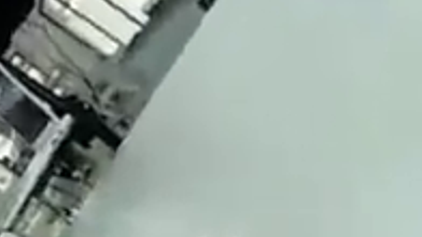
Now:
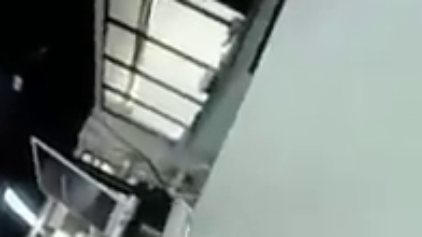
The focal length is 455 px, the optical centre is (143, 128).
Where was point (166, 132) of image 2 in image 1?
[101, 46]
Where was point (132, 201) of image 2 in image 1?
[66, 120]
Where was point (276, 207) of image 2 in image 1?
[231, 165]
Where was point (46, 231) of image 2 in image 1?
out of view
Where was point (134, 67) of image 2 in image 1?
out of view
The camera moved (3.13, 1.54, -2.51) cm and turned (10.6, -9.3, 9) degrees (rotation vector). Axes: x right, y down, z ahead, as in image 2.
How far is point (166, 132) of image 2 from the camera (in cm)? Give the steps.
Match in image 1: (101, 46)
Lens distortion: small
Without the rotation = (101, 46) rotated by (-10.6, 9.3, -9) degrees = (169, 133)
Parallax in x = 169 - 166 = 3 px, too small to triangulate
Depth ~ 639.3 cm
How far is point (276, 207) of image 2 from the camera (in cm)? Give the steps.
Match in image 1: (231, 165)
Lens distortion: too large to triangulate
Depth ~ 39.8 cm
